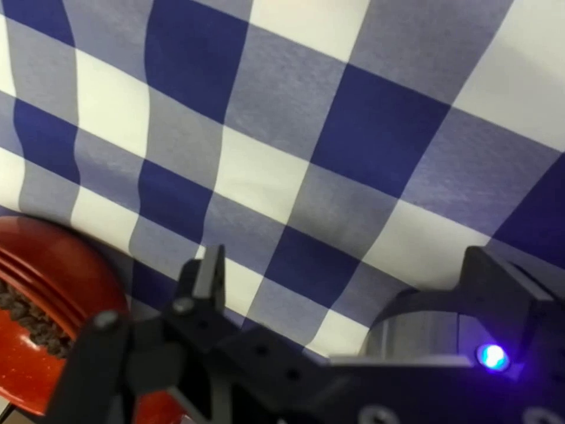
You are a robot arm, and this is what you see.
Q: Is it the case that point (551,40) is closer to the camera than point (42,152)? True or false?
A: true
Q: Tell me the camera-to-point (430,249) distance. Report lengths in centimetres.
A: 19.9 cm
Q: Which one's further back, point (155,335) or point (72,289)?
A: point (72,289)
